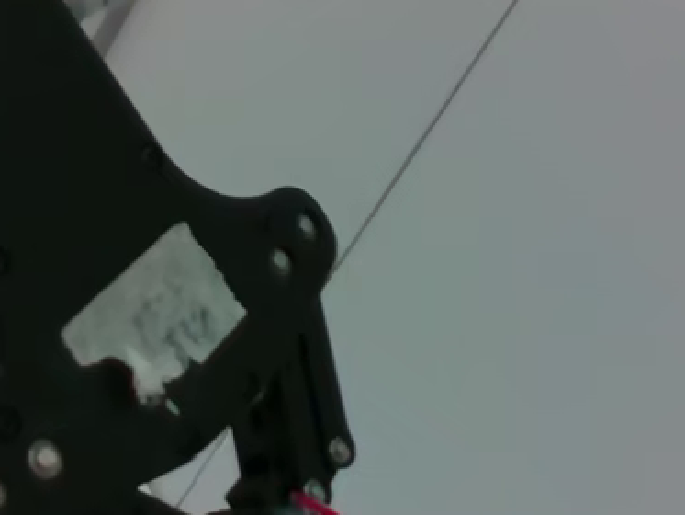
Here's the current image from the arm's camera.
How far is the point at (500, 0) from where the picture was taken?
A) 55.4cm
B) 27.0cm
A
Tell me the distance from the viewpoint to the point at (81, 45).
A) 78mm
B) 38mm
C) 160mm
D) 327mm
C
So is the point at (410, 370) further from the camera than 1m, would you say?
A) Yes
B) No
B
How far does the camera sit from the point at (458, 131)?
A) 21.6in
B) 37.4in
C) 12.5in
A
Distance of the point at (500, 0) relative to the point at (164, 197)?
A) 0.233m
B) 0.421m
B
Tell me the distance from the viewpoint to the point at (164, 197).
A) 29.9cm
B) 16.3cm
B
